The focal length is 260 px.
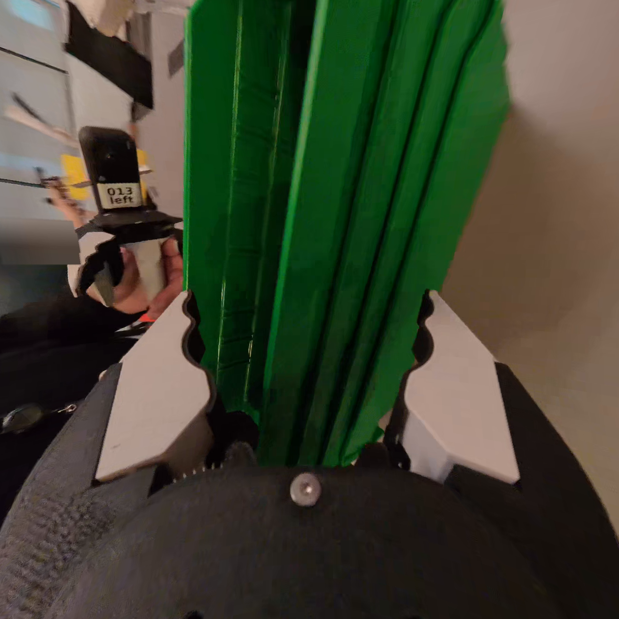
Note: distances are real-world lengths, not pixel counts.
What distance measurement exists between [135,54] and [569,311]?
6.264 ft

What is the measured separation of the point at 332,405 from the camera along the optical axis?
0.150 meters

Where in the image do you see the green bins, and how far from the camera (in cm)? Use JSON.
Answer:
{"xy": [335, 201], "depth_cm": 9.7}

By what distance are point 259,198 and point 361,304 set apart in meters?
0.100

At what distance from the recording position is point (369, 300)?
132 millimetres

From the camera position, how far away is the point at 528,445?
2.40 inches

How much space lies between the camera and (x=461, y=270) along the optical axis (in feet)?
0.691

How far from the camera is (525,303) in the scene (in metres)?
0.184

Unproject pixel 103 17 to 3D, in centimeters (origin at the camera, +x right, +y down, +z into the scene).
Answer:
(-25.4, -36.0, 32.0)

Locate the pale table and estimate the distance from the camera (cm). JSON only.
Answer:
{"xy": [552, 234], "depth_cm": 17.0}

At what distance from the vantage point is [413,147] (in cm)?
11.1

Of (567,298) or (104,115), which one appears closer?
(567,298)

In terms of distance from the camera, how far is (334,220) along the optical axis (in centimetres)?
10.1

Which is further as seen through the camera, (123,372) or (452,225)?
(452,225)

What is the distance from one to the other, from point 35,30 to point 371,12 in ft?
19.771

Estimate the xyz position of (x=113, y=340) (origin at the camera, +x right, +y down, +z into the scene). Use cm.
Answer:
(-30.7, 4.8, 40.7)

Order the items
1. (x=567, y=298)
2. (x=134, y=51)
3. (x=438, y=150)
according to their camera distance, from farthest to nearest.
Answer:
(x=134, y=51), (x=567, y=298), (x=438, y=150)

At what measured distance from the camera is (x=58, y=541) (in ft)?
0.150

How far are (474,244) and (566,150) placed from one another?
0.070 metres
